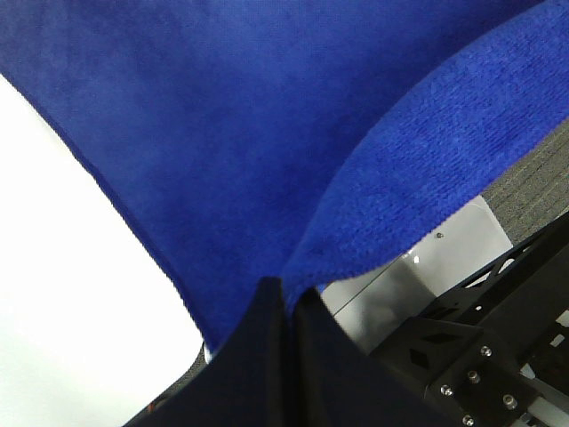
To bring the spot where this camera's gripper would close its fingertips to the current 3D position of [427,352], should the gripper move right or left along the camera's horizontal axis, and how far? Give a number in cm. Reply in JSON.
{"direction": "right", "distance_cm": 14.6}

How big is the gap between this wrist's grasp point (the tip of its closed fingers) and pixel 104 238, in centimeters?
25.4

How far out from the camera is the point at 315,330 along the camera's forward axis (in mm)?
88

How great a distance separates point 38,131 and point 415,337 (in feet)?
1.432

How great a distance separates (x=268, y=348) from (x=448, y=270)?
601 mm

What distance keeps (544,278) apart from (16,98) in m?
0.517

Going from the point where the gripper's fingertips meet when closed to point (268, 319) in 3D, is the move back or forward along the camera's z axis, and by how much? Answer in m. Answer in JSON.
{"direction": "back", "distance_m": 0.029}

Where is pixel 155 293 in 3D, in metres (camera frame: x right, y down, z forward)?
(-0.101, 0.078, 0.349)

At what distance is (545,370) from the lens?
1.561 feet

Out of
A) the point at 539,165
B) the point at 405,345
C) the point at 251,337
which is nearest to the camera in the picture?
the point at 251,337

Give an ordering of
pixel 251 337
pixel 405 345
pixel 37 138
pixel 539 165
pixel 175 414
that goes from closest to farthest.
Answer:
1. pixel 175 414
2. pixel 251 337
3. pixel 37 138
4. pixel 405 345
5. pixel 539 165

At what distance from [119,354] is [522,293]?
1.332 ft

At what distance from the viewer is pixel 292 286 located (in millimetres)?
106

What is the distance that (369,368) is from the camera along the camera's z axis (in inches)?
2.96

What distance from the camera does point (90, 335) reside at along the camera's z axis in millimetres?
339

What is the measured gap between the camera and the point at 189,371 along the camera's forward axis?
38.0cm

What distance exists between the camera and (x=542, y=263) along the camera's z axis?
0.471 m

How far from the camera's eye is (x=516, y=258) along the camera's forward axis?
1.650 feet

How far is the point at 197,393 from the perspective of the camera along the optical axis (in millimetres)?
67

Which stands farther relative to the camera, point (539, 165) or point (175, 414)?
point (539, 165)

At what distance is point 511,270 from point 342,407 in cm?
50.1

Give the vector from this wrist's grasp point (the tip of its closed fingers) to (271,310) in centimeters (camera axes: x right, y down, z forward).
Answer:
(-0.2, -0.6, -2.5)

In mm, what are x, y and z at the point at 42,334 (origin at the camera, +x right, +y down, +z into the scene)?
(-179, 104, 330)

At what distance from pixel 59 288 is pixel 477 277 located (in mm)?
488

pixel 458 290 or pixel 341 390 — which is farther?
pixel 458 290

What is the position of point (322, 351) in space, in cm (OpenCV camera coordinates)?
(0.7, 2.9, 8.0)
